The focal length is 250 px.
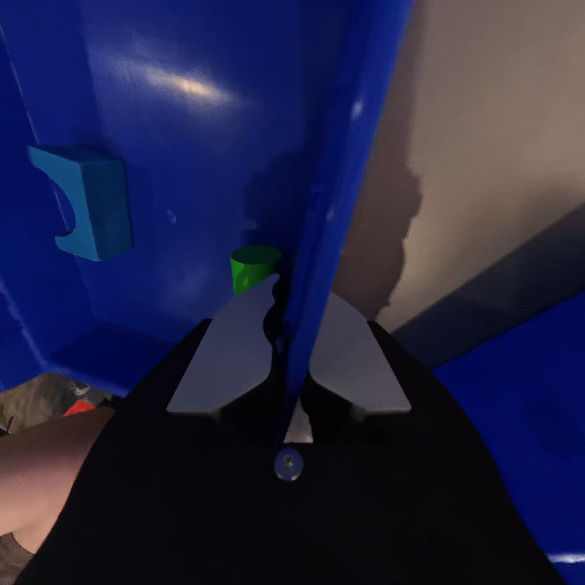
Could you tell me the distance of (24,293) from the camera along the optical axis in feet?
0.567

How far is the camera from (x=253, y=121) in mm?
125

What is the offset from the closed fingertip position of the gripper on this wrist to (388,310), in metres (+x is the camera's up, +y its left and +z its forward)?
(-0.018, -0.065, 0.016)

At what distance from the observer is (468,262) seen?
135 millimetres

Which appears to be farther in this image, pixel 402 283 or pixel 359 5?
pixel 402 283

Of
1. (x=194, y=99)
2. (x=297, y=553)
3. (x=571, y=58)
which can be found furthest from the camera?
(x=194, y=99)

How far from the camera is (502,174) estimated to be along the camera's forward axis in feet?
0.371

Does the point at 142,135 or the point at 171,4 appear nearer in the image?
the point at 171,4

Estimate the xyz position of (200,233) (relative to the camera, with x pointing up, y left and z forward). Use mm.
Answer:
(39, 61, 161)

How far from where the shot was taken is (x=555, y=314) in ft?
0.419

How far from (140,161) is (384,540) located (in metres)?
0.192

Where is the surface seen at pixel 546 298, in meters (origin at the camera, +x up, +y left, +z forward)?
(-0.003, -0.137, 0.132)

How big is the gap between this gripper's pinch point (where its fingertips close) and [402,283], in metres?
0.069

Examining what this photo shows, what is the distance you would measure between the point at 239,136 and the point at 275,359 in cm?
11.8

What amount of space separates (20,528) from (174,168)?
0.391 meters

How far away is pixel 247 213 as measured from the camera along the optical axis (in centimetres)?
14.8

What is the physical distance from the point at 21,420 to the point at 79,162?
386.3cm

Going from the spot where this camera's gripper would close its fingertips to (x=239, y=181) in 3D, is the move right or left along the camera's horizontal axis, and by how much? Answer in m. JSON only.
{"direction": "left", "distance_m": 0.029}

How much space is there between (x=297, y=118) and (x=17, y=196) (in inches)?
7.05

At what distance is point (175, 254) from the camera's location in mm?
173

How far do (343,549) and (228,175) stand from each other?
15.4 centimetres

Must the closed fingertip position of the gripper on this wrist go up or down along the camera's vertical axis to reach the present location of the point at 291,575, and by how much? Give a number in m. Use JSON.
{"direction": "down", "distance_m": 0.050}

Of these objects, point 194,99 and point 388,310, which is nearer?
point 194,99

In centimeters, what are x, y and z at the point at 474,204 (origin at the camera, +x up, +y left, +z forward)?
(4.4, -9.0, 12.2)

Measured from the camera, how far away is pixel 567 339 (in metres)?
0.113

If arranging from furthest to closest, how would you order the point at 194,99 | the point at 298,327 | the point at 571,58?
the point at 194,99, the point at 571,58, the point at 298,327

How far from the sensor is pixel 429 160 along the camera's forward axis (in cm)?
11.8
